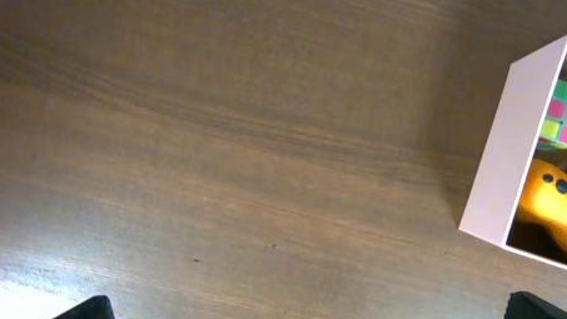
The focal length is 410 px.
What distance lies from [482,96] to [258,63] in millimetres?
243

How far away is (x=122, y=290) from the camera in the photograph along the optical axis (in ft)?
1.47

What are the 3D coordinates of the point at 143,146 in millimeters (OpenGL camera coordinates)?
(-149, 13, -451)

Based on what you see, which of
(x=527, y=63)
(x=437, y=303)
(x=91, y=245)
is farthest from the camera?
(x=91, y=245)

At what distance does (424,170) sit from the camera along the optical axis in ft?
1.39

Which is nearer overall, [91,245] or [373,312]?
[373,312]

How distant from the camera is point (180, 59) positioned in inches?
17.74

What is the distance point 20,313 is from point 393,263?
408mm

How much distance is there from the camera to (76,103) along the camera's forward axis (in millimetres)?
459

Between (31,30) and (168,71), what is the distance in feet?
0.52

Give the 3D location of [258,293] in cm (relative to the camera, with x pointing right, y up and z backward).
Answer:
(-2.6, -14.4, -43.5)

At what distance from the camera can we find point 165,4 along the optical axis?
45.4 cm

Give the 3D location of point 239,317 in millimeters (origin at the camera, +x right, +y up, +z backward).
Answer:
(-46, -170, -435)

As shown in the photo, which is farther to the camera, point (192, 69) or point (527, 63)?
point (192, 69)

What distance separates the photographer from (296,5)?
44.2 cm

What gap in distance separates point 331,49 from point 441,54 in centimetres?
11.8

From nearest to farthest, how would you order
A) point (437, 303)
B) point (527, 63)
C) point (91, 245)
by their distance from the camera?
point (527, 63) → point (437, 303) → point (91, 245)

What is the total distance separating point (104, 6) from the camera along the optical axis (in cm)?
46.0

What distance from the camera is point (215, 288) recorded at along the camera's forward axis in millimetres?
439

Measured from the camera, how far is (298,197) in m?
0.43

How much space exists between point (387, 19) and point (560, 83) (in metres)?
0.18

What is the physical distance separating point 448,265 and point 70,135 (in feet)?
1.41
